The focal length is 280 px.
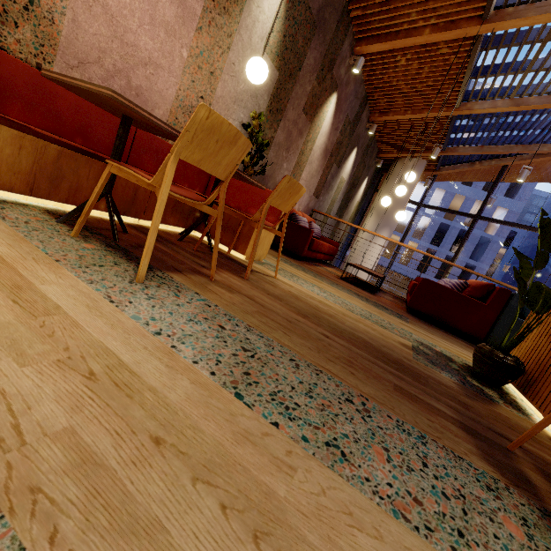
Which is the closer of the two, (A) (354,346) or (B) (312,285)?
(A) (354,346)

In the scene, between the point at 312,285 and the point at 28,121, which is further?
the point at 312,285

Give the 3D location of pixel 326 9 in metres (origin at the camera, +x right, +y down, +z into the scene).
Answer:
(0.78, -4.05, 4.30)

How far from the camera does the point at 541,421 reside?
1.16 m

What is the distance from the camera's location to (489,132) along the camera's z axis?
8202 mm

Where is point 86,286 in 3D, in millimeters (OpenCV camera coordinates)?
(-727, 41, 1094)

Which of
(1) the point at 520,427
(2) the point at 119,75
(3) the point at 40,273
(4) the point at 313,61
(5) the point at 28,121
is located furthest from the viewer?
(4) the point at 313,61

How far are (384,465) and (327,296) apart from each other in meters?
2.13

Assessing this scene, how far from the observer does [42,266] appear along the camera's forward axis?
1.10m

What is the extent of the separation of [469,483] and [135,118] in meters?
2.28

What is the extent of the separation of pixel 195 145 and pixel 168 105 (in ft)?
6.60

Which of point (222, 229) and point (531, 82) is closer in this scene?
point (222, 229)

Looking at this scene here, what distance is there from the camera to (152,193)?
255cm

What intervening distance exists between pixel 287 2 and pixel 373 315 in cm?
403

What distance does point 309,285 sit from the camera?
3119 millimetres

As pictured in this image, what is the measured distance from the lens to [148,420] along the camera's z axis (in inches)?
24.8

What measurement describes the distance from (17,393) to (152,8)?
311 cm

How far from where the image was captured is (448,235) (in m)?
30.2

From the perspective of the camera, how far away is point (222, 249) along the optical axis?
306cm

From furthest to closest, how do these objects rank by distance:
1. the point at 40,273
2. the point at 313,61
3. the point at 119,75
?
the point at 313,61 → the point at 119,75 → the point at 40,273

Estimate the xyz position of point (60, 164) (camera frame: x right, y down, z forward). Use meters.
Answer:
(-1.41, -0.73, 1.87)

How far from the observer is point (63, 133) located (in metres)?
2.16

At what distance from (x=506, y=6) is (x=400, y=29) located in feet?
5.18
